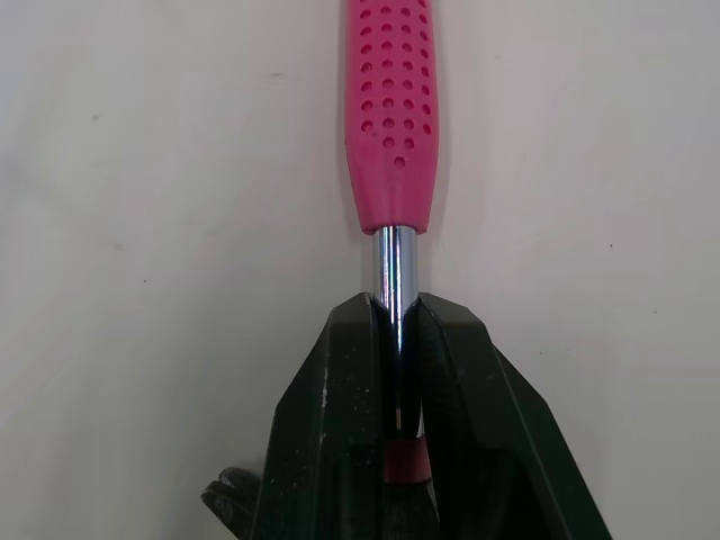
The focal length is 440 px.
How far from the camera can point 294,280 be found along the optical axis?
105 millimetres

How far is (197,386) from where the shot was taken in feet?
0.327

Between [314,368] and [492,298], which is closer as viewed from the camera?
[314,368]

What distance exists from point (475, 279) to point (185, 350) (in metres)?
0.071

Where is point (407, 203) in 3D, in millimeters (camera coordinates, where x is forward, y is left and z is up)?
(97, -10, 15)

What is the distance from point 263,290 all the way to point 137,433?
0.138 feet

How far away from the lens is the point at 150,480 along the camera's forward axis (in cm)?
9.6

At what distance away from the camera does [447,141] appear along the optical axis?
4.46 inches

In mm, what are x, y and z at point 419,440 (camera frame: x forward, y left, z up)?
(86, -11, -33)

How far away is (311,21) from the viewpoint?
0.388ft

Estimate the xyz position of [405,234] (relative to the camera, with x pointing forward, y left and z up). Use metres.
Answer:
(0.096, -0.010, 0.009)

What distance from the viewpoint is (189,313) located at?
103mm

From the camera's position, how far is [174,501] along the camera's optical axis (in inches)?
3.74

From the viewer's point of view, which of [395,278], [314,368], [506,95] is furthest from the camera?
[506,95]

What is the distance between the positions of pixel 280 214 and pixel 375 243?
0.026 meters

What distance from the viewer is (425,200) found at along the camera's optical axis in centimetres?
9.9

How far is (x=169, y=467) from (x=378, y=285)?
0.200 ft

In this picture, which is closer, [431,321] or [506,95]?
[431,321]

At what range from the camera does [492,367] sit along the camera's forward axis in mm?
67

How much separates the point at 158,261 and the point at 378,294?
0.053 metres

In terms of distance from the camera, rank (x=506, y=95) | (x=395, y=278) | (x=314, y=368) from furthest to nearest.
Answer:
(x=506, y=95)
(x=395, y=278)
(x=314, y=368)

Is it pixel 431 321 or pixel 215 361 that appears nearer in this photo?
pixel 431 321

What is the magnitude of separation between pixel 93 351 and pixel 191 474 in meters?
0.036
